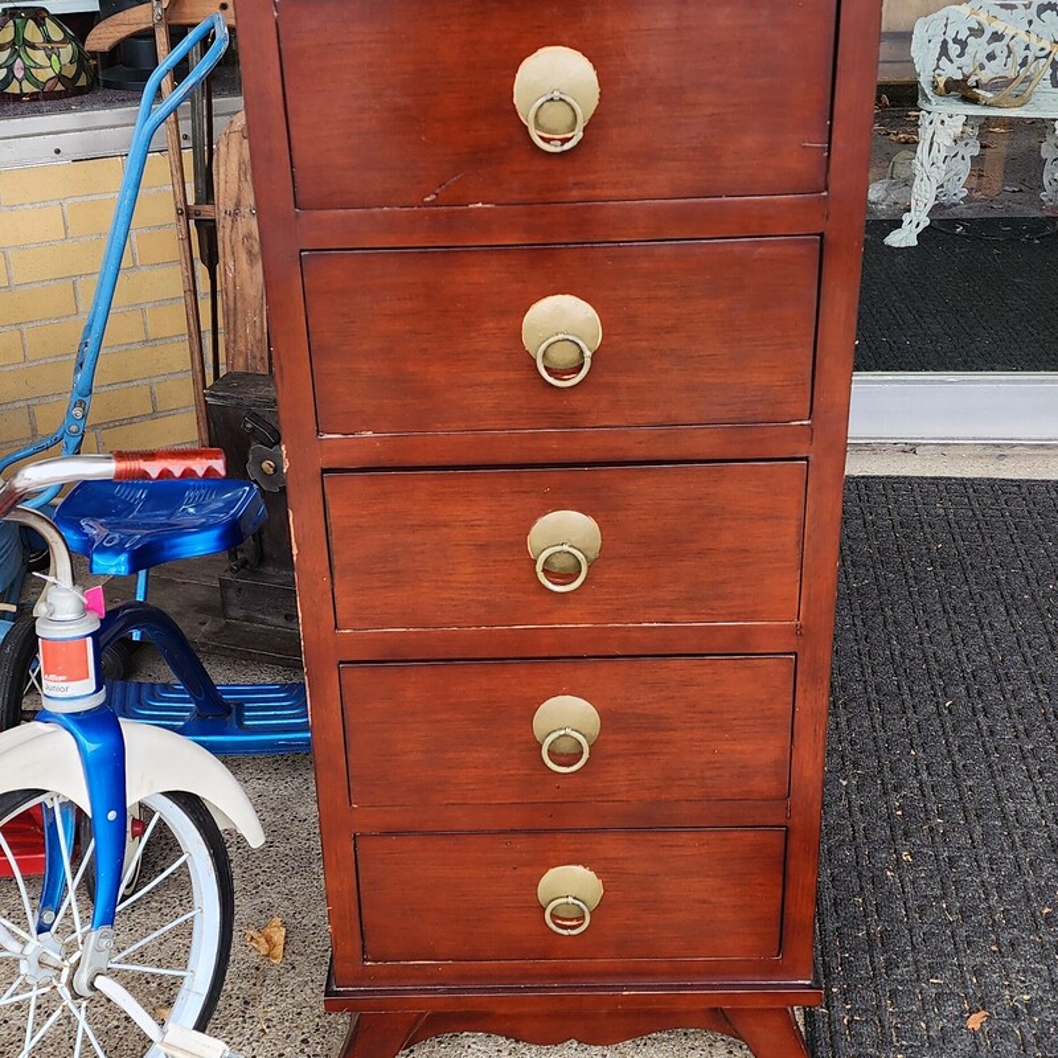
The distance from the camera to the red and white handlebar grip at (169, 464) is 63.2 inches.
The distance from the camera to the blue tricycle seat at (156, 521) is 76.2 inches.
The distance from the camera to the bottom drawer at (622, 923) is 68.6 inches.
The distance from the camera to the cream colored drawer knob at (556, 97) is 56.4 inches.
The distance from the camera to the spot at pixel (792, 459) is 61.6 inches.
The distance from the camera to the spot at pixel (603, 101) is 56.9 inches.
